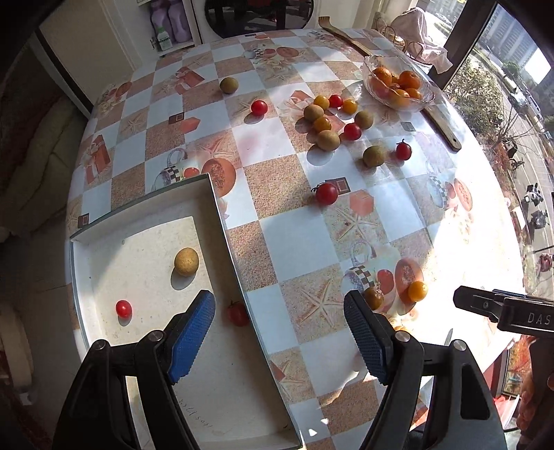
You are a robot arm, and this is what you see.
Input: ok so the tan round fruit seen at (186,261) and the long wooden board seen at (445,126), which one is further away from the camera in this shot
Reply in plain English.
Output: The long wooden board, it's more distant.
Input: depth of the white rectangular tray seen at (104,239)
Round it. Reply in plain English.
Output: That's 21 cm.
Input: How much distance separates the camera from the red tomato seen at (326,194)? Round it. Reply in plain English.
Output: The red tomato seen at (326,194) sits about 21 cm away.
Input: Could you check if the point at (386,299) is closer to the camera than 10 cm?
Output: no
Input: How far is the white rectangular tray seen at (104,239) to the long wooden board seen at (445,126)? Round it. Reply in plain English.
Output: 55 cm or so.
